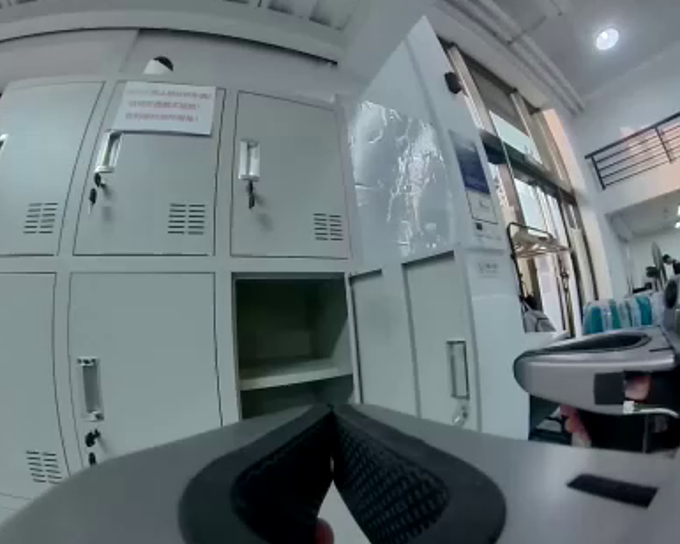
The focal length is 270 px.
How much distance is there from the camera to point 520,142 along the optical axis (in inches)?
139.34

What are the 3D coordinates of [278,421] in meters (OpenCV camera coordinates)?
(-0.022, 0.055, 0.088)

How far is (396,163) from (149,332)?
78.1cm

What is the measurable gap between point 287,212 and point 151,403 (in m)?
0.431

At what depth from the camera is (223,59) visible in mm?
1035

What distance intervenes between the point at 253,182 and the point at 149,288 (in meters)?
0.283

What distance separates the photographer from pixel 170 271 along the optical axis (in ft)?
1.339

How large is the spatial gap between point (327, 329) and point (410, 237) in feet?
1.182

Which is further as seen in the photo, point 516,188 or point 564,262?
point 564,262

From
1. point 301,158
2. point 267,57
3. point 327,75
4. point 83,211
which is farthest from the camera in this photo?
point 327,75

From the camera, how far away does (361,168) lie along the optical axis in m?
0.714

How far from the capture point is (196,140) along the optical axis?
1.542 ft

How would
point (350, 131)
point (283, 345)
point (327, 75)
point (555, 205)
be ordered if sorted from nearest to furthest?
point (350, 131), point (283, 345), point (327, 75), point (555, 205)

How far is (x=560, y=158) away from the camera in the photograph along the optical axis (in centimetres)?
456.5

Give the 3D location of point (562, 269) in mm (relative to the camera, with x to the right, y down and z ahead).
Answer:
(3130, -48, 3169)

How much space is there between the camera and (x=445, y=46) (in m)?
3.158

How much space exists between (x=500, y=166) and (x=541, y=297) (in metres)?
1.607

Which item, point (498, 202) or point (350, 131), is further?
point (498, 202)

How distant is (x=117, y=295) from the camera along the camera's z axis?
358 mm

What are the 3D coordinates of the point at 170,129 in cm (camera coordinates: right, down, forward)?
(-33.9, -29.0, 44.4)

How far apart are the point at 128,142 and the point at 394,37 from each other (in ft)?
4.825

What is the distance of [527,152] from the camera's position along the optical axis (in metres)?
3.573

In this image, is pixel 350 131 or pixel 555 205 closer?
pixel 350 131
